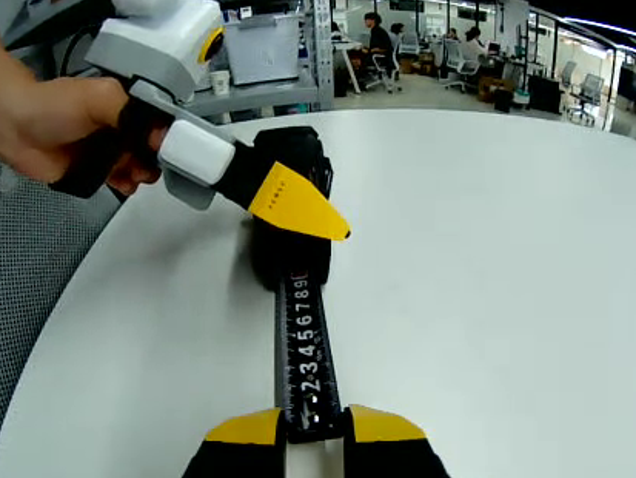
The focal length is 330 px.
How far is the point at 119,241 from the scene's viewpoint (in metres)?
0.263

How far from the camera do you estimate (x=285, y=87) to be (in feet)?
3.276

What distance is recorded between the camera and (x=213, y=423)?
0.426 ft

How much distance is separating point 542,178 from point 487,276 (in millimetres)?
221

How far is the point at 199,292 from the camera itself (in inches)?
8.05

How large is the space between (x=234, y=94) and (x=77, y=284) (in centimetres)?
93.4

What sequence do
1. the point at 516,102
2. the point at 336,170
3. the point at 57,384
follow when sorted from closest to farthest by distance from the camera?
the point at 57,384, the point at 336,170, the point at 516,102

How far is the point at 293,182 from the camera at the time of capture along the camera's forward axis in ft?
0.527

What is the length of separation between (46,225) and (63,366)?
0.557ft

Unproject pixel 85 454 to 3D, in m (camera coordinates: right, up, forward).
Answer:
(-0.120, -0.108, 0.107)

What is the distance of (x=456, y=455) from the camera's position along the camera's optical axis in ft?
0.357

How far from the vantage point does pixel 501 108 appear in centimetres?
352.8

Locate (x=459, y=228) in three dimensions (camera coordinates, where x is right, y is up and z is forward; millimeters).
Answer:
(113, 9, 243)

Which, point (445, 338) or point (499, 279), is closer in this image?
point (445, 338)

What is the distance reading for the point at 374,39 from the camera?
3.989 m

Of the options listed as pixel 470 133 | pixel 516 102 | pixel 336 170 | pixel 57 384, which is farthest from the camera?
pixel 516 102

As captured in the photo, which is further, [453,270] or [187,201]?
[453,270]

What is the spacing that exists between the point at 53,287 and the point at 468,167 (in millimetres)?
457

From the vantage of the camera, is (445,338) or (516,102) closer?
(445,338)

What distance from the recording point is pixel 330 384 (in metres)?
0.125

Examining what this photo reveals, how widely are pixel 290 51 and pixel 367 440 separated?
1.208 metres

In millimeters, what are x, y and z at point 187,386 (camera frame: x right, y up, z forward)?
(-68, -76, 147)

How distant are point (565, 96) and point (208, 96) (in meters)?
5.311
